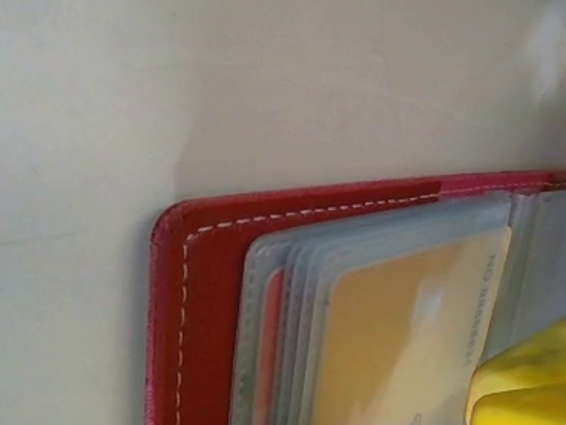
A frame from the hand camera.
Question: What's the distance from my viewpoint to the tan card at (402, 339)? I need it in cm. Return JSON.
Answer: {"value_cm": 10.2}

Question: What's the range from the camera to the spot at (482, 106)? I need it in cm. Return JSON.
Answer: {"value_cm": 11.7}

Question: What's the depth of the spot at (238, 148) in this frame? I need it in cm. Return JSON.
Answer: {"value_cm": 8.0}

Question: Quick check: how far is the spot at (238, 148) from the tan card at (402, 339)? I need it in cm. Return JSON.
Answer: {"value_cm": 4.6}

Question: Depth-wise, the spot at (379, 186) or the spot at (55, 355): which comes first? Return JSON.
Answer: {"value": "spot at (55, 355)"}

